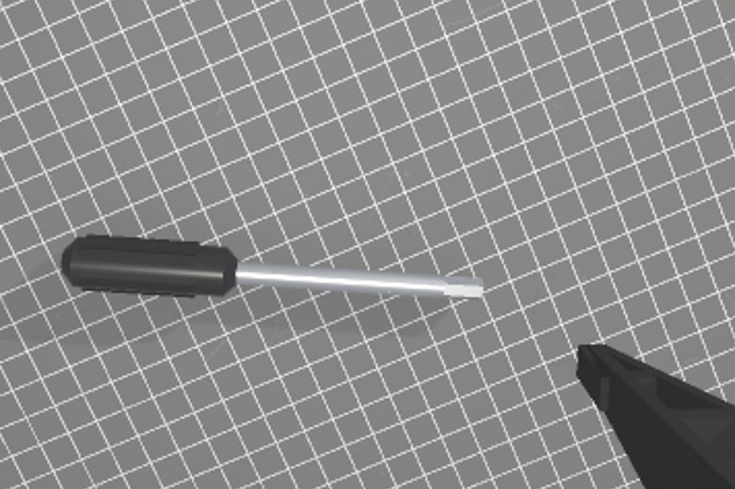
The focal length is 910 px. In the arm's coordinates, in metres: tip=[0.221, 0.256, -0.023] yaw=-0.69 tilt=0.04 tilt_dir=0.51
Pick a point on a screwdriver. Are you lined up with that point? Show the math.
Screwdriver: at (224, 271)
Where the gripper would land: (290, 270)
Offset right in the picture ≈ -0.016 m
Offset up in the picture ≈ 0.001 m
Picture right, in the arm's axes = (cos(yaw), sin(yaw)) = (cos(-0.69), sin(-0.69)) = (0.771, -0.637)
Picture up, in the arm's axes = (-sin(yaw), cos(yaw)) = (0.637, 0.771)
Move = offset right · picture right + offset up · picture up = -0.016 · (0.771, -0.637) + 0.001 · (0.637, 0.771) = (-0.012, 0.011) m
Goal = tip + move = (0.221, 0.256) + (-0.012, 0.011) = (0.209, 0.267) m
Distance to move = √((-0.012)² + 0.011²) = 0.016 m
Lined up (within 0.02 m)? 0.016 < 0.02, so yes
